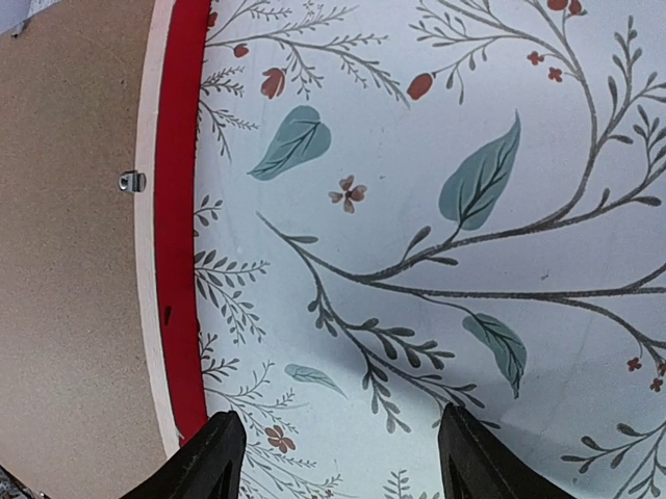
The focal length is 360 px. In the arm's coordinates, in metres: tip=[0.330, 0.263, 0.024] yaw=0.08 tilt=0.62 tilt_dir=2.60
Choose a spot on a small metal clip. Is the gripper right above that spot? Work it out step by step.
Small metal clip: pixel (132, 181)
Spot straight below the gripper: (366, 402)
Gap right in the picture ≈ -0.094 m
Gap up in the picture ≈ 0.078 m
Picture right, in the arm's axes = (cos(yaw), sin(yaw)) = (cos(0.08), sin(0.08)) = (0.997, 0.080)
Picture up, in the arm's axes = (-sin(yaw), cos(yaw)) = (-0.080, 0.997)
Move = gap right × picture right + gap up × picture up = -0.094 × (0.997, 0.080) + 0.078 × (-0.080, 0.997) = (-0.100, 0.070) m
Target = tip + move = (0.330, 0.263) + (-0.100, 0.070) = (0.230, 0.333) m
Distance to move = √((-0.100)² + 0.070²) = 0.122 m
Lined up (within 0.02 m)? 0.122 ≥ 0.02, so no
